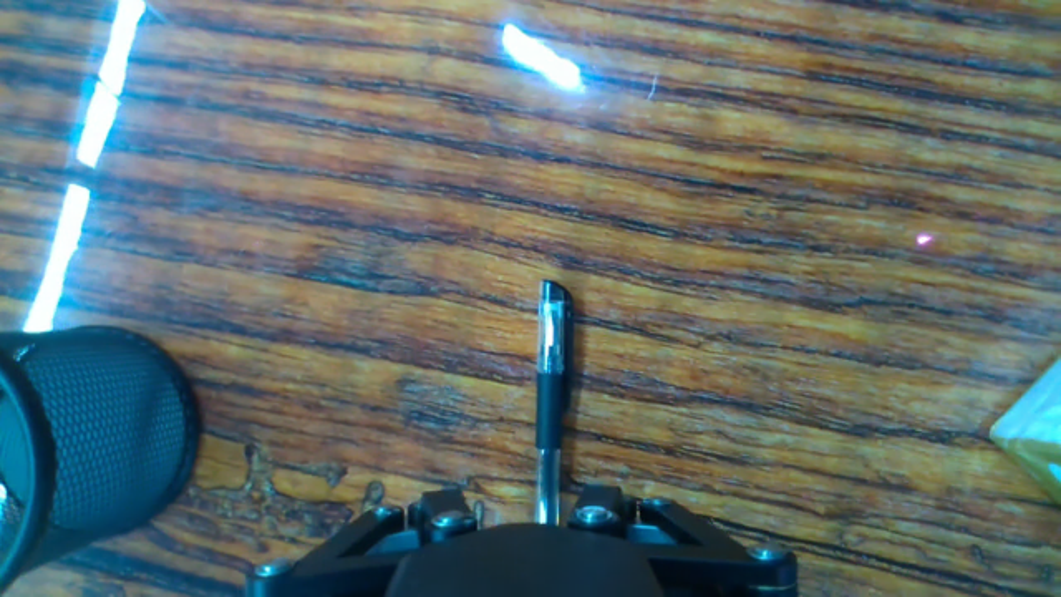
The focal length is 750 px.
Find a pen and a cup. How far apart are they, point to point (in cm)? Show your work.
Pen: pixel (551, 390), depth: about 28.8 cm
Cup: pixel (83, 435), depth: about 23.8 cm
Difference in the image plane: about 14.9 cm
Depth difference = 28.8 - 23.8 = 5.0 cm
Distance = sqrt(difference in the image plane^2 + depth difference^2) = sqrt(14.9^2 + 5.0^2) = 15.7 cm
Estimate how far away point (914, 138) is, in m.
0.298
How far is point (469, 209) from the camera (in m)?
0.301
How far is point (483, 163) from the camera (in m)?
0.302
